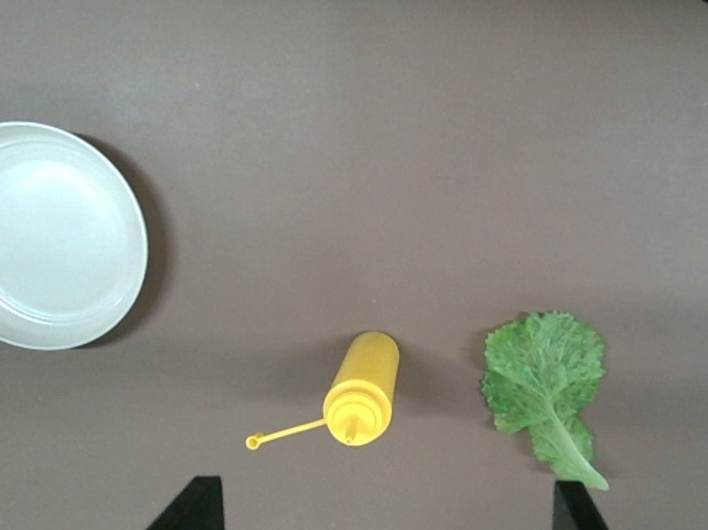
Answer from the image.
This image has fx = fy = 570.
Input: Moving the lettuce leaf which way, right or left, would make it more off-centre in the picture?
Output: Right
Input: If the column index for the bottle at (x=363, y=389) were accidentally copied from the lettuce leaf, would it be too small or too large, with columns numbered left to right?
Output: Too large
